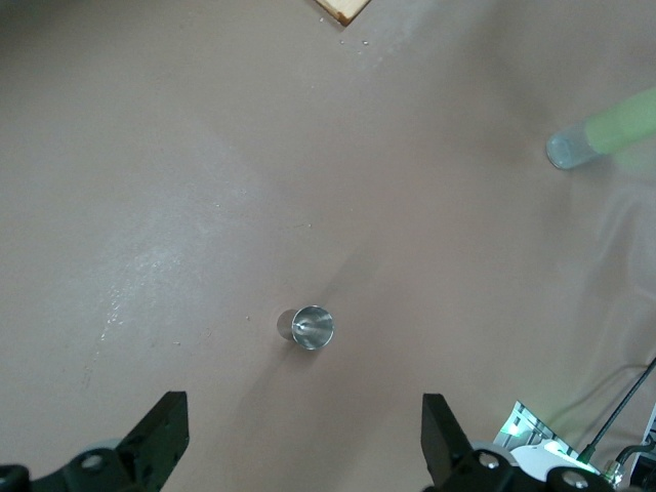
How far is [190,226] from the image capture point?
1.720 ft

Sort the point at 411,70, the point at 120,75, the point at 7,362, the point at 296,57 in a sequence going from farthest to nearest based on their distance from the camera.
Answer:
1. the point at 411,70
2. the point at 296,57
3. the point at 120,75
4. the point at 7,362

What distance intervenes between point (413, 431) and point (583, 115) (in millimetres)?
678

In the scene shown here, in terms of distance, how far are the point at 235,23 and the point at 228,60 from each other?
0.06 meters

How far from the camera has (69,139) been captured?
49.6 cm

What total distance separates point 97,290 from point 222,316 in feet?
0.50

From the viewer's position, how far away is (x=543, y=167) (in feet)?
2.37

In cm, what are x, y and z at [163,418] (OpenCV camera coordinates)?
(-5.5, 5.5, 12.8)

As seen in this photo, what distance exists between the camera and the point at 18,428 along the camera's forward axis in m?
0.44

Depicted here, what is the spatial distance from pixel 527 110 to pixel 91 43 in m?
0.71

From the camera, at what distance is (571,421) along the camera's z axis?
2.163 ft

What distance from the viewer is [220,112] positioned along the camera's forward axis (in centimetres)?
55.8

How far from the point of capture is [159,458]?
125 millimetres

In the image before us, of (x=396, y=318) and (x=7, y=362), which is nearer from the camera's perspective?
(x=7, y=362)

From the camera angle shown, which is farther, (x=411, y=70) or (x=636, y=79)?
(x=636, y=79)

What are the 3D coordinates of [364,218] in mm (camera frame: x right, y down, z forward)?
(49, -48, 601)

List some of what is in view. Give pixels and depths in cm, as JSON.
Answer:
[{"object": "jigger", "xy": [309, 327], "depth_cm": 45.1}]

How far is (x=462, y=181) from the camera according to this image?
2.180ft
